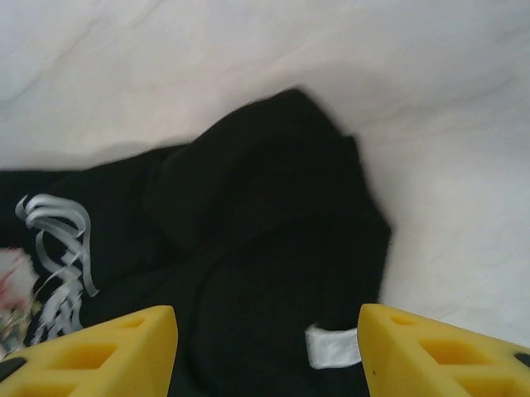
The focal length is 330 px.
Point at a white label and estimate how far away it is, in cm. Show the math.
Position in the image: (334, 347)
Edges: (331, 330), (334, 368)
Span in pixels = √((334 - 331)² + (368 - 330)²) = 38 px
Real span ≈ 2.0 cm
Distance = focal length · real span / span in pixels = 330 · 2.0 / 38 = 17.4 cm
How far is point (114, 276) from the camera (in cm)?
21.7
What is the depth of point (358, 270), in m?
0.17
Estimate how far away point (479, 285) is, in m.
0.17
